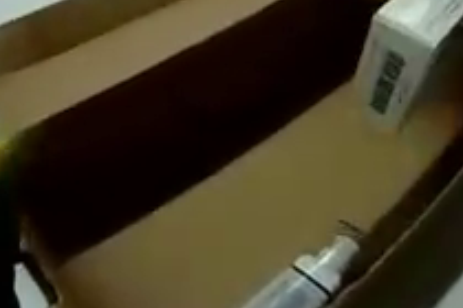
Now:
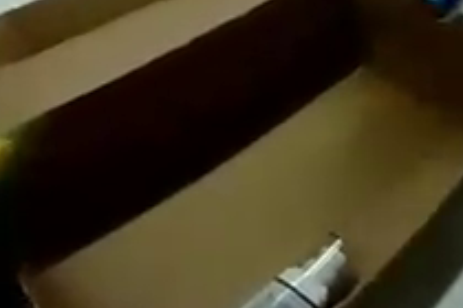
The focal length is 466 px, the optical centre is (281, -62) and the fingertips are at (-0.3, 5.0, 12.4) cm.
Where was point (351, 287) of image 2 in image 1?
[363, 272]
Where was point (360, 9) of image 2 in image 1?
[371, 7]
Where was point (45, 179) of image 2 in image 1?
[53, 177]
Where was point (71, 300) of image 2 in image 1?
[91, 291]
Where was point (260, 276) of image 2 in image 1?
[275, 264]
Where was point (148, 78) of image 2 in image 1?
[160, 77]
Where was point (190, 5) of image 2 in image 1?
[204, 5]
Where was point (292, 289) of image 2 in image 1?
[306, 277]
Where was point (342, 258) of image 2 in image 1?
[355, 246]
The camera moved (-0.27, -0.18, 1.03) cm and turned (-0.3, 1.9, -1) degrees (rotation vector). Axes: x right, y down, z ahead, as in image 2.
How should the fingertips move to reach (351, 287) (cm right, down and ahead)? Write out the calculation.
In image 1: (363, 272)
Lens distortion: too large to triangulate
Depth ≈ 19.8 cm
Right of the camera ≈ 3.8 cm
Down from the camera ≈ 18.9 cm
From the fingertips = (right, down, depth) - fingertips = (3.8, 18.9, 19.8) - (-0.3, 5.0, 12.4) = (4.1, 13.9, 7.4) cm
Between the fingers? no
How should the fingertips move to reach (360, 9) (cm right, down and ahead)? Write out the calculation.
In image 1: (371, 7)
Lens distortion: small
With the camera's turn undone = (371, 7) rotated by (0.3, -1.9, 1) degrees = (354, 6)
Parallax in x = 354 - 360 = -6 px, too small to triangulate
Depth ≈ 34.2 cm
Right of the camera = (x - centre x) · depth / focal length = (360 - 281) · 34.2 / 466 = 5.8 cm
Down from the camera = (y - centre y) · depth / focal length = (9 - (-62)) · 34.2 / 466 = 5.2 cm
From the fingertips = (right, down, depth) - fingertips = (5.8, 5.2, 34.2) - (-0.3, 5.0, 12.4) = (6.1, 0.2, 21.8) cm
Between the fingers? no
